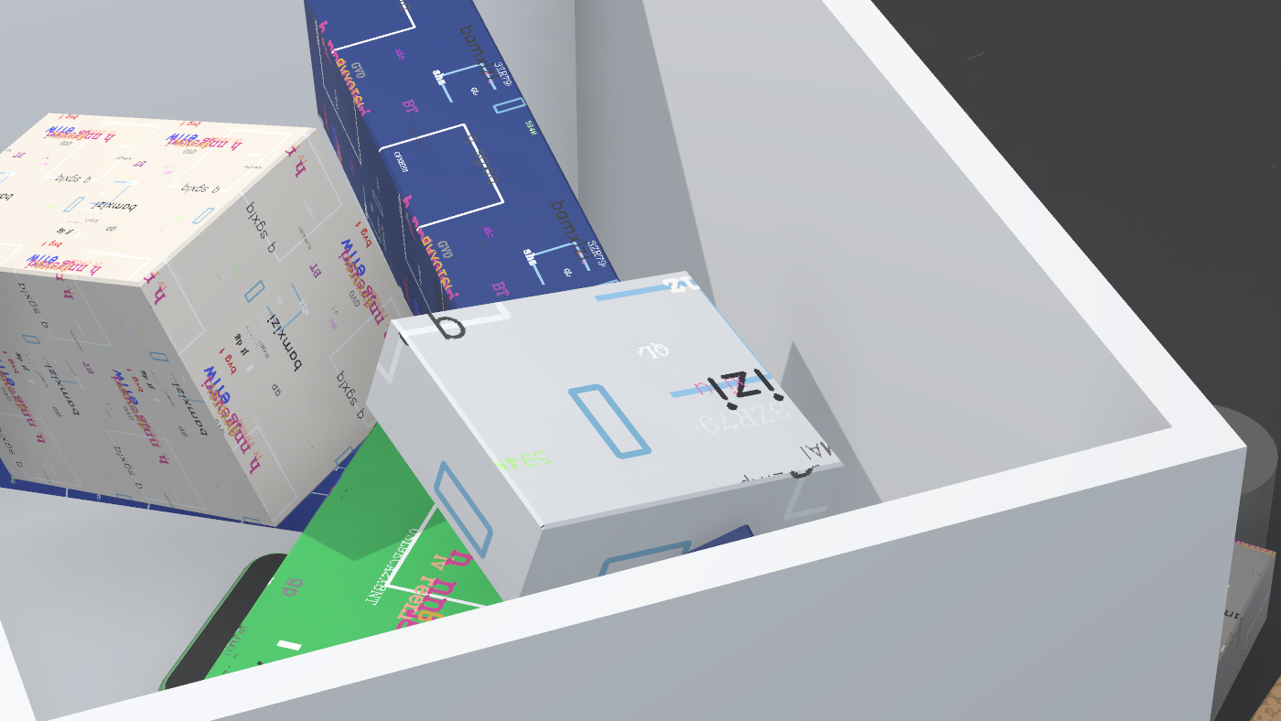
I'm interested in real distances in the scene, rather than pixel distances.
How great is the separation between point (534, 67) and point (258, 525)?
16.8cm

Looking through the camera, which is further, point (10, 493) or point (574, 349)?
point (10, 493)

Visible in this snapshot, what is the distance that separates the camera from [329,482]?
0.949 m

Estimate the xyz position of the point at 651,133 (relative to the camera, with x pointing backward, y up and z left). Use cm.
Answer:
(-97.6, 6.6, -0.3)

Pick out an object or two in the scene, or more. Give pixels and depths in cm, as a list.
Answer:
- box (185, 313): 79.0 cm

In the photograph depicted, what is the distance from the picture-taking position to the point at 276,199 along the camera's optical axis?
807 millimetres

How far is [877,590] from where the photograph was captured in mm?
671

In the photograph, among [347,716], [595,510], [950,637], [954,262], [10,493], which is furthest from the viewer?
[10,493]

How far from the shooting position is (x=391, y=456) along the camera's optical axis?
81.9 cm

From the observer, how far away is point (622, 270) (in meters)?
1.036

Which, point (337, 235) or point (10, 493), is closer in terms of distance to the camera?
point (337, 235)

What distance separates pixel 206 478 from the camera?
82.2 cm

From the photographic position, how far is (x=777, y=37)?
2.821ft

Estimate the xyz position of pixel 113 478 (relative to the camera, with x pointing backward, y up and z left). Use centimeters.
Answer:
(-85.4, -3.0, 13.4)

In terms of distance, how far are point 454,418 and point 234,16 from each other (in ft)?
0.879

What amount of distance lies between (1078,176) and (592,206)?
0.193m

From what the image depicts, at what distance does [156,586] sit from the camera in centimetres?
98.1
